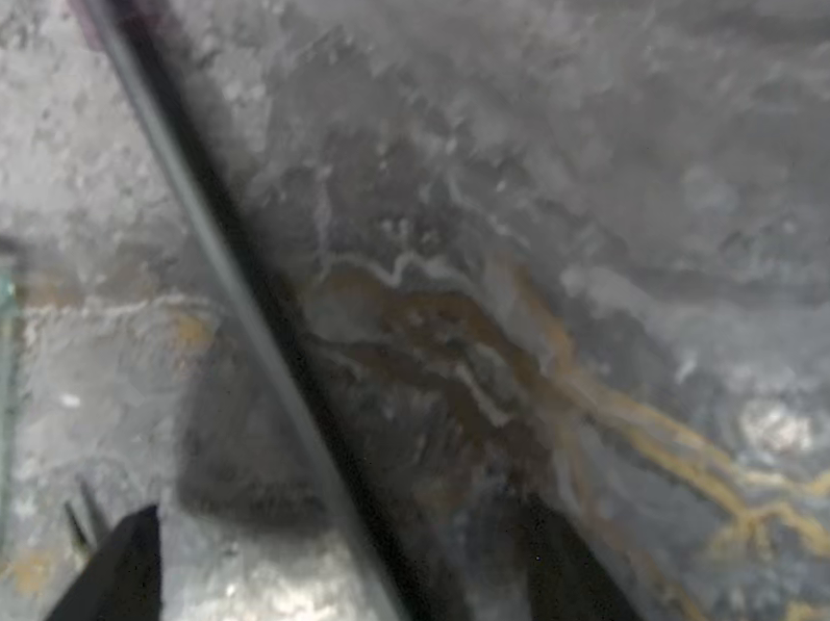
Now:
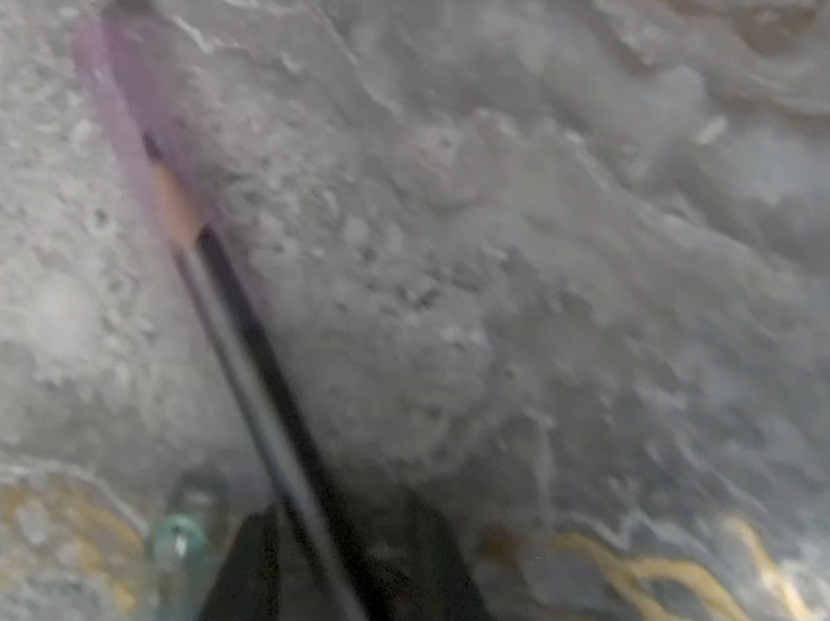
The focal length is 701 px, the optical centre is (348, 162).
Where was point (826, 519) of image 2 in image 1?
[585, 250]
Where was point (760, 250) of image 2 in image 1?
out of view
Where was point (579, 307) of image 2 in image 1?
[354, 57]
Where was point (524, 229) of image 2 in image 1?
out of view
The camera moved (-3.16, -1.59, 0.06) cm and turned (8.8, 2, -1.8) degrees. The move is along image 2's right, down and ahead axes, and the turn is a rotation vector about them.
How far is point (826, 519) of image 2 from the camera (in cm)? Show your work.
Same point in image 1: (585, 250)
Lens distortion: small, but non-square pixels can throw off triangulation
Depth by eye ≈ 8.4 cm
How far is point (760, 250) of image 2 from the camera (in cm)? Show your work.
Same point in image 1: out of view, so can't triangulate
Depth by eye ≈ 8.7 cm
